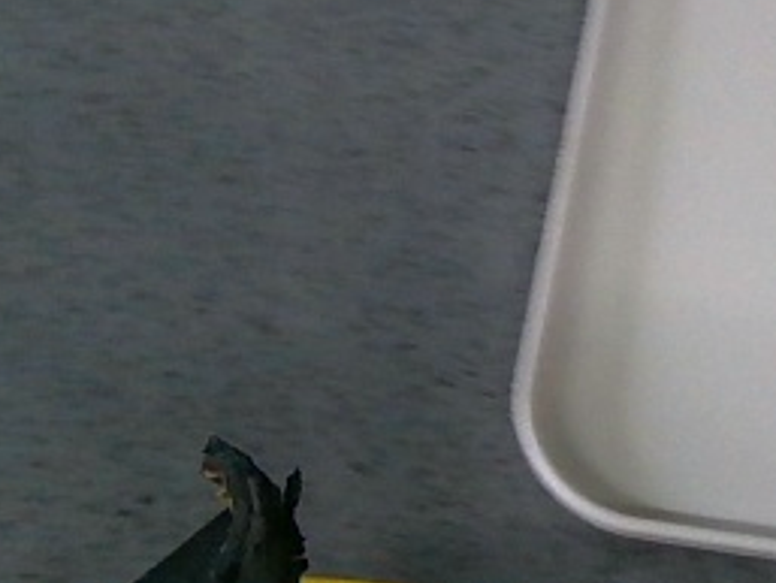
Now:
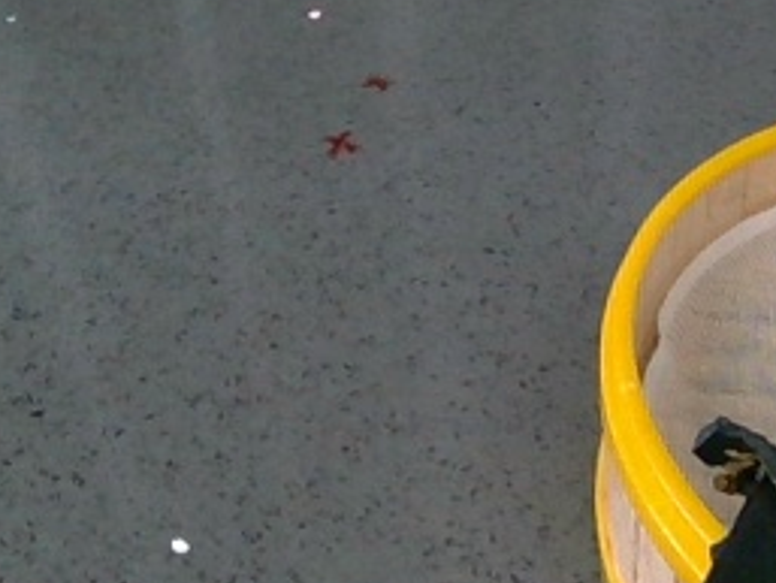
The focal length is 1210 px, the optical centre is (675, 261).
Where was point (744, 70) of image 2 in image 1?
[168, 165]
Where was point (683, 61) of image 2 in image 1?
[81, 136]
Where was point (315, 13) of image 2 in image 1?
out of view
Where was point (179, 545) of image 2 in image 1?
out of view
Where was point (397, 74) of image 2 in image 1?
out of view
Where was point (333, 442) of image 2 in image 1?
out of view
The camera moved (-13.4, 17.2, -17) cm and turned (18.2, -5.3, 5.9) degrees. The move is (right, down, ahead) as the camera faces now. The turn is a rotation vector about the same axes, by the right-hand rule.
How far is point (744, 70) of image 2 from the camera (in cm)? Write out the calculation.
In image 1: (168, 165)
Lens distortion: small
Without the rotation = (168, 165) rotated by (-18.2, 5.3, -5.9) degrees = (295, 599)
Shift in y = 599 - 70 = 529 px
Pixels from centre = 599 - 261 = 338 px
Depth = (focal length · move down - pixels from centre · move ahead) / shift = (1210 · 17.2 - 338 · (-17)) / 529 = (20812 - (-5746)) / 529 = 26558 / 529 = 50.2 cm
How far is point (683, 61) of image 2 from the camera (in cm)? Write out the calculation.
In image 1: (81, 136)
Lens distortion: small
Without the rotation = (81, 136) rotated by (-18.2, 5.3, -5.9) degrees = (212, 578)
Shift in y = 578 - 61 = 517 px
Pixels from centre = 578 - 261 = 317 px
Depth = (focal length · move down - pixels from centre · move ahead) / shift = (1210 · 17.2 - 317 · (-17)) / 517 = (20812 - (-5389)) / 517 = 26201 / 517 = 50.7 cm
